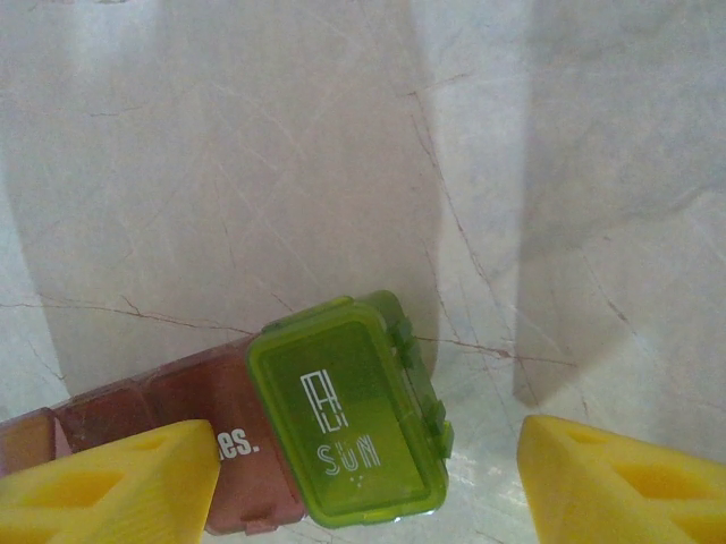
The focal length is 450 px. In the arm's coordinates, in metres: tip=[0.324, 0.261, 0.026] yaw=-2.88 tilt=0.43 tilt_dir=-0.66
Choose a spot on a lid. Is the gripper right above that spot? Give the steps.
Lid: at (354, 408)
Where the gripper would land: (364, 441)
Gap right in the picture ≈ 0.001 m
Gap up in the picture ≈ 0.012 m
Picture right, in the arm's axes = (cos(yaw), sin(yaw)) = (cos(-2.88), sin(-2.88)) = (-0.966, -0.259)
Picture up, in the arm's axes = (-sin(yaw), cos(yaw)) = (0.259, -0.966)
Move = gap right × picture right + gap up × picture up = 0.001 × (-0.966, -0.259) + 0.012 × (0.259, -0.966) = (0.002, -0.012) m
Goal = tip + move = (0.324, 0.261) + (0.002, -0.012) = (0.326, 0.249) m
Distance to move = √(0.002² + (-0.012)²) = 0.012 m
Lined up (within 0.02 m)? 0.012 < 0.02, so yes
